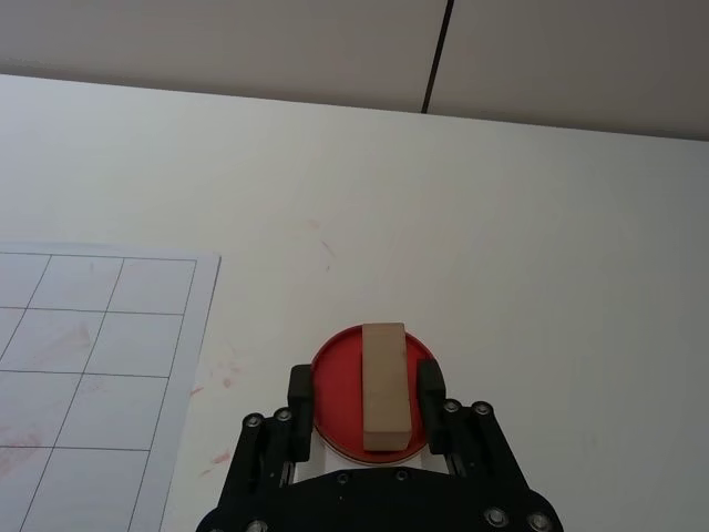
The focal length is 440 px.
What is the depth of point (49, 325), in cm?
22.7
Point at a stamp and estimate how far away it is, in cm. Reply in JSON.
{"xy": [384, 388], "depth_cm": 17.5}
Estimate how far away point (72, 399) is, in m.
0.21
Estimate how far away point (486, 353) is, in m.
0.23
